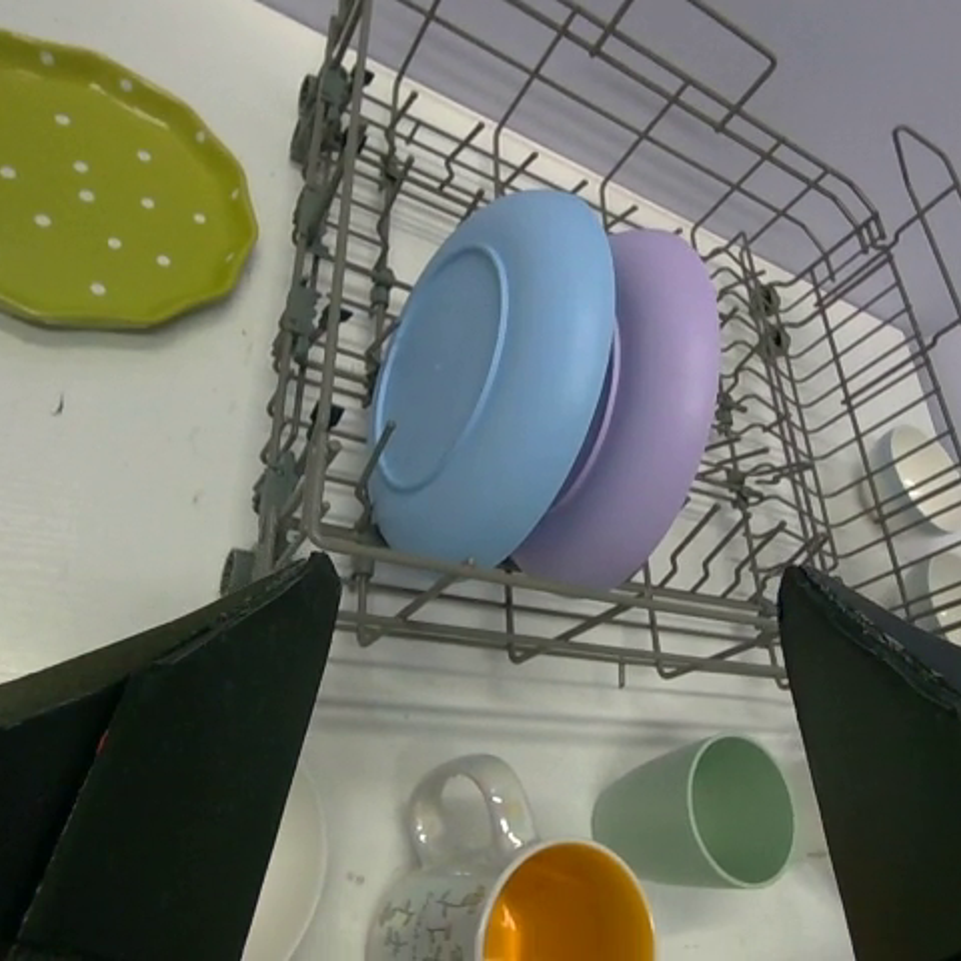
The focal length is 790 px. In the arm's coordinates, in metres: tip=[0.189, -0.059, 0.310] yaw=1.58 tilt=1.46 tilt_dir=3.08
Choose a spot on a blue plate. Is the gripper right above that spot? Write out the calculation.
Blue plate: at (493, 375)
Going straight down, the gripper lands at: (198, 804)
Gap right in the picture ≈ 0.037 m
Gap up in the picture ≈ 0.146 m
Picture right, in the arm's axes = (cos(yaw), sin(yaw)) = (cos(1.58), sin(1.58)) = (-0.009, 1.000)
Picture up, in the arm's axes = (-sin(yaw), cos(yaw)) = (-1.000, -0.009)
Move = gap right × picture right + gap up × picture up = 0.037 × (-0.009, 1.000) + 0.146 × (-1.000, -0.009) = (-0.146, 0.036) m
Goal = tip + move = (0.189, -0.059) + (-0.146, 0.036) = (0.043, -0.023) m
Distance to move = √((-0.146)² + 0.036²) = 0.150 m
Lined up (within 0.02 m)? 0.150 ≥ 0.02, so no
